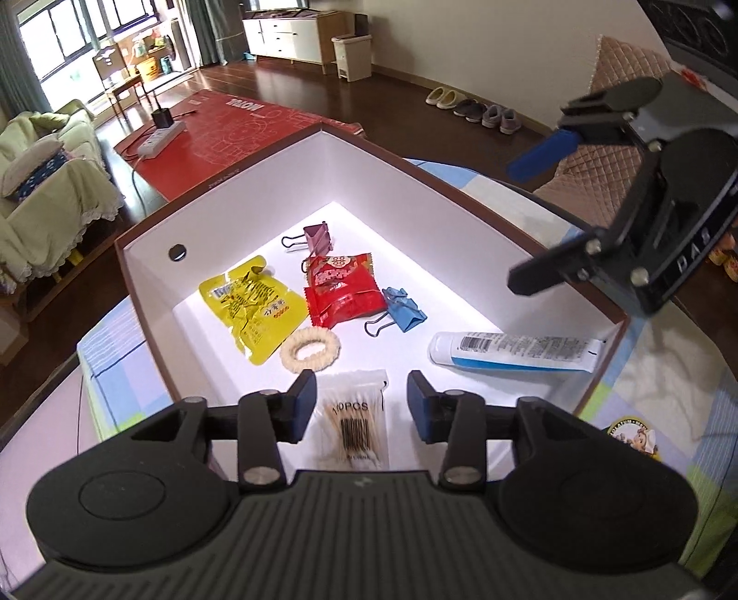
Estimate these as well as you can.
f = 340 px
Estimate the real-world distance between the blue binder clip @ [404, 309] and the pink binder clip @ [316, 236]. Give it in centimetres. 11.7 centimetres
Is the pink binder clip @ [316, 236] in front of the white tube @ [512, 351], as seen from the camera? no
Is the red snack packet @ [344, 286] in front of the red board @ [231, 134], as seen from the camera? yes
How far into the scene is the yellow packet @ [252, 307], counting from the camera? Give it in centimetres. 32.5 centimetres
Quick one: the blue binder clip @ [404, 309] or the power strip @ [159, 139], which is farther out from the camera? the power strip
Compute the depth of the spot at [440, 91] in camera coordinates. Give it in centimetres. 207.3 centimetres
